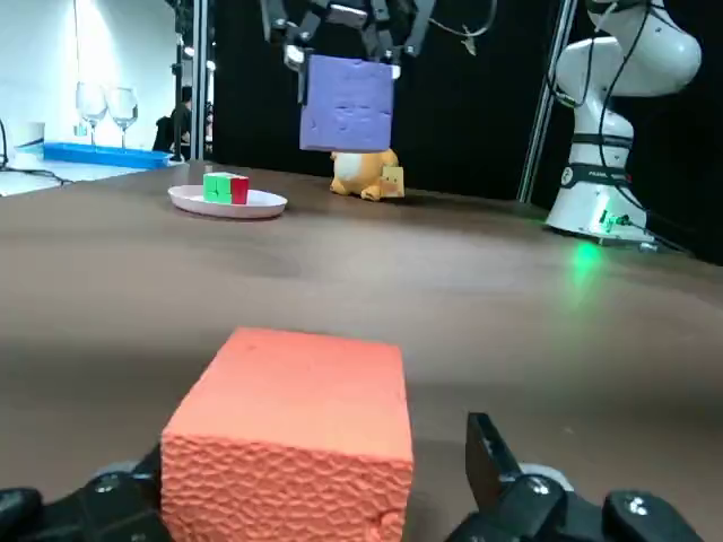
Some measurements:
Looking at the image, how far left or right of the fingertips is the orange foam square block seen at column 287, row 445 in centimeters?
0.9 left
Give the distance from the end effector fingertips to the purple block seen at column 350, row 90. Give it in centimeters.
27.0
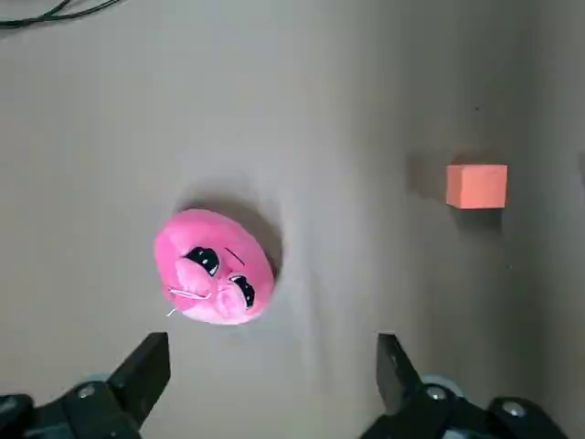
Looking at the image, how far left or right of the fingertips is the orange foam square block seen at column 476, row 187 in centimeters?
26.2 right
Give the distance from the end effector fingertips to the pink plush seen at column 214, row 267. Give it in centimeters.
30.2
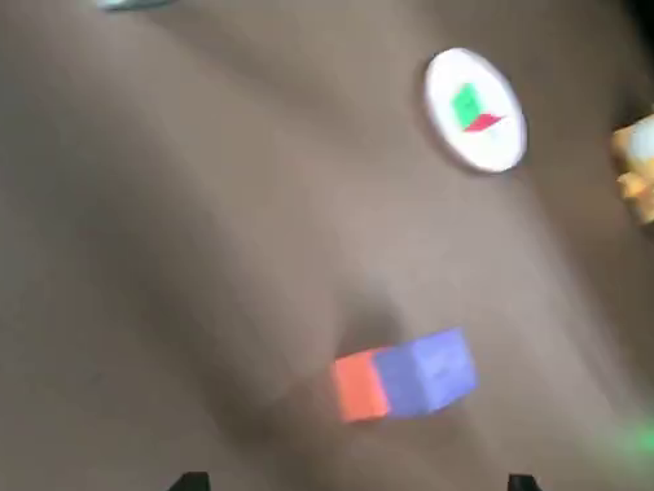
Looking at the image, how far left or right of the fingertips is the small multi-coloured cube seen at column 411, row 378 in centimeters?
2.2 right
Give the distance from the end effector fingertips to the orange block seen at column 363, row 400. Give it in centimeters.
32.0
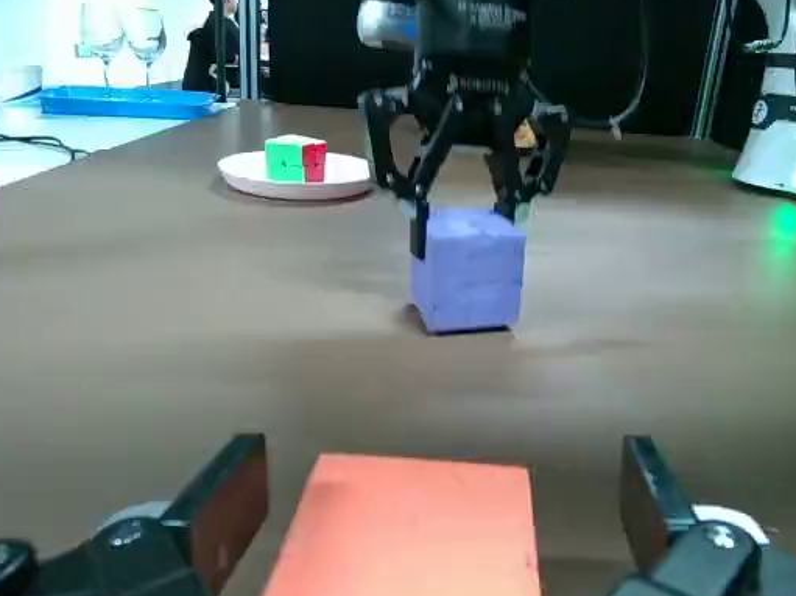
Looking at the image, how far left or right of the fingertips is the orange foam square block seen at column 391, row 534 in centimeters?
1.3 left
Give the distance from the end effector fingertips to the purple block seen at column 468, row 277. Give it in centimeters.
21.6
